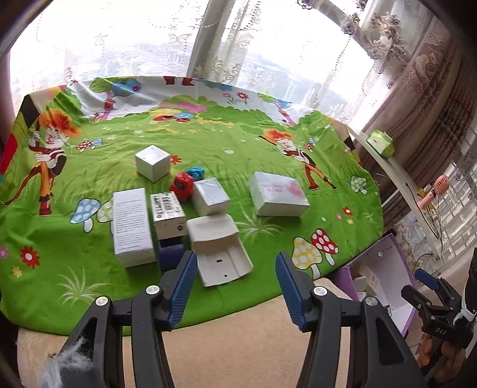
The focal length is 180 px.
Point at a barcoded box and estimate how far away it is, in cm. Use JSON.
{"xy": [167, 213], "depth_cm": 18.2}
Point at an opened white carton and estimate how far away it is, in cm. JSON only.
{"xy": [219, 251], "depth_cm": 22.4}
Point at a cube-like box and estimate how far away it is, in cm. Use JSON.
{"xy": [153, 163], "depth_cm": 24.0}
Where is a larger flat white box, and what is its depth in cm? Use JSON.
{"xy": [277, 194], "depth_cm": 27.7}
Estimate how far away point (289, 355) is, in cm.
11.4
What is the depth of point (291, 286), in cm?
8.4
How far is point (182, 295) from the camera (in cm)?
8.3
